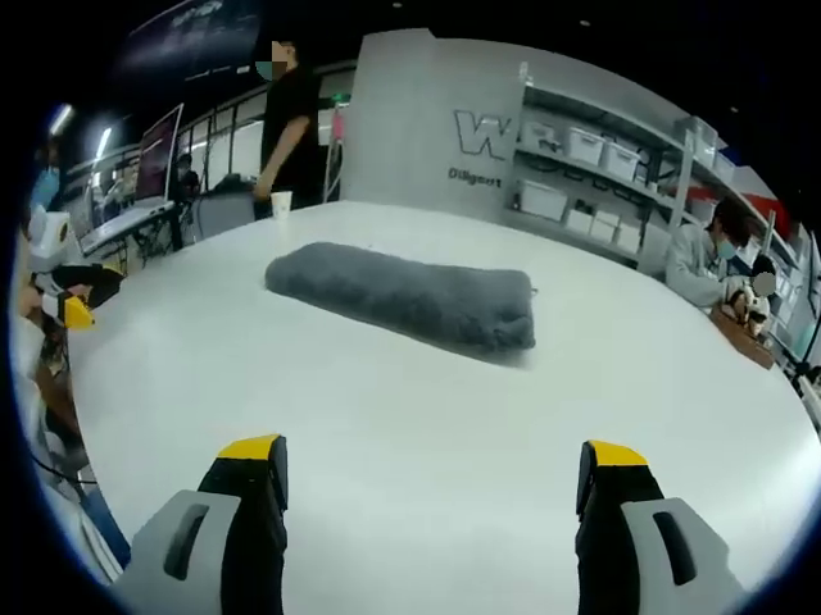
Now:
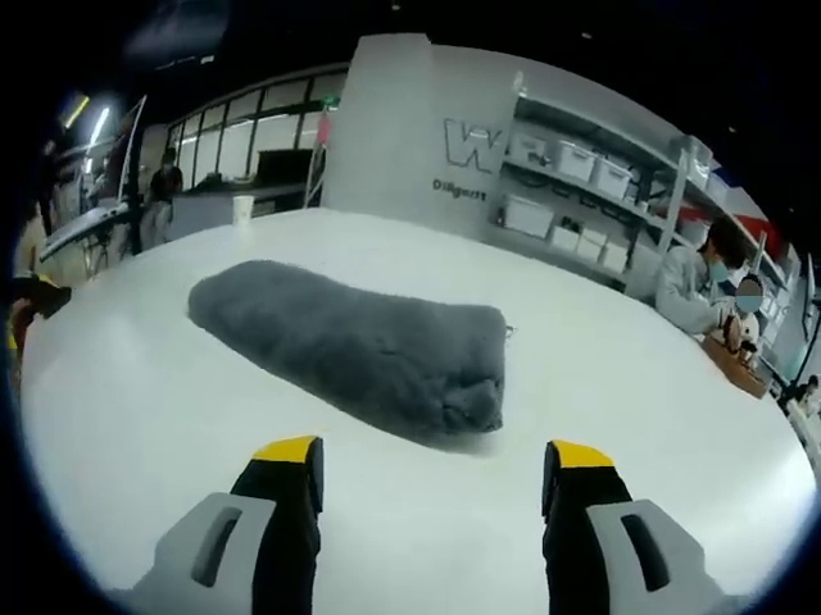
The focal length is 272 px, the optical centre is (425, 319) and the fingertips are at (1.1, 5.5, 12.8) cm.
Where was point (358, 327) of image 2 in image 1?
[422, 285]
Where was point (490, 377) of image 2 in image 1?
[525, 315]
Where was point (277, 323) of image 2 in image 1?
[358, 284]
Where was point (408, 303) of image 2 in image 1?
[451, 269]
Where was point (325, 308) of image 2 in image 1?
[391, 273]
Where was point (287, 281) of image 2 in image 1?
[354, 256]
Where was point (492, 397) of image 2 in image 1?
[527, 326]
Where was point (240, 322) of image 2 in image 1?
[325, 286]
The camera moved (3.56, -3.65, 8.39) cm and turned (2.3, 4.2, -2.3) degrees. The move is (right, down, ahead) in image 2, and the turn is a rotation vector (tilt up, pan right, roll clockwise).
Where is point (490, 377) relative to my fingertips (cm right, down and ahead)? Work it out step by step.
In image 1: (525, 315)
Lens distortion: small
With the camera's turn undone = (525, 315) rotated by (-2.3, -4.2, 2.3) degrees = (503, 329)
Disparity in y = 329 - 377 = -48 px
Pixels from centre = 329 - 319 = 10 px
Depth = (focal length · move down - pixels from centre · move ahead) / disparity = (272 · (-3.65) - 10 · 8.39) / (-48) = (-992.8 - 83.9) / (-48) = -1076.7 / (-48) = 22.4 cm
Right of the camera ≈ 5.6 cm
Down from the camera ≈ 5.0 cm
From the fingertips = (right, down, depth) - fingertips = (5.6, 5.0, 22.4) - (1.1, 5.5, 12.8) = (4.5, -0.5, 9.6) cm
Between the fingers? no
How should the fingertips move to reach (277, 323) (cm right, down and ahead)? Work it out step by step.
In image 1: (358, 284)
Lens distortion: too large to triangulate
Depth ≈ 22.4 cm
Right of the camera ≈ -13.6 cm
Down from the camera ≈ 0.4 cm
From the fingertips = (right, down, depth) - fingertips = (-13.6, 0.4, 22.4) - (1.1, 5.5, 12.8) = (-14.7, -5.1, 9.6) cm
Between the fingers? no
